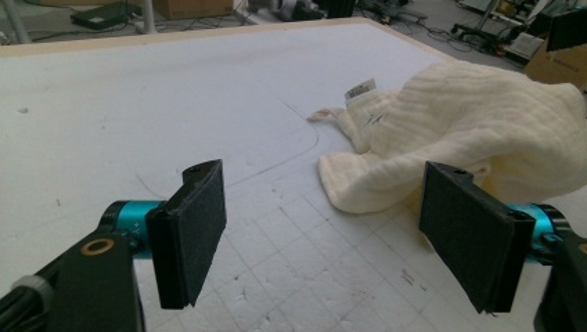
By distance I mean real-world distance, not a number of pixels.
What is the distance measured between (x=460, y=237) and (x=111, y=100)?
265 millimetres

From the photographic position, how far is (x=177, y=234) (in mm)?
67

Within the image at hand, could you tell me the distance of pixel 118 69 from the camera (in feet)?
0.93

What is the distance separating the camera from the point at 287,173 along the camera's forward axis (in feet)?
0.71

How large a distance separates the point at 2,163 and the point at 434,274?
0.876 feet

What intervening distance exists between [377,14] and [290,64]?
3.26 metres

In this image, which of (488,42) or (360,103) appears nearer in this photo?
(360,103)

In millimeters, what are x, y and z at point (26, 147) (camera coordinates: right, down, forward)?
(-173, -12, 193)

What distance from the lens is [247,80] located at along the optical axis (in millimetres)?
308

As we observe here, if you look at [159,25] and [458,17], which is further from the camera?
[458,17]

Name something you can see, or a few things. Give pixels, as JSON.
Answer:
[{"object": "cloth", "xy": [470, 125]}, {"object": "small white label", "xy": [360, 87]}]

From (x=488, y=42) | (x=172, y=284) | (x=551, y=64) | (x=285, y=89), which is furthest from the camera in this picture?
(x=488, y=42)

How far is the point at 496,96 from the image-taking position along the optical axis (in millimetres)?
175

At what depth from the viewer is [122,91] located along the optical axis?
0.26m

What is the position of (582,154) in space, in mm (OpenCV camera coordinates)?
(153, -6, 158)

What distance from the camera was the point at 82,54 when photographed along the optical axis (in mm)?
292

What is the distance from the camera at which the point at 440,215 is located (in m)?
0.09

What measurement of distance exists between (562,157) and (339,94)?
20.3 centimetres
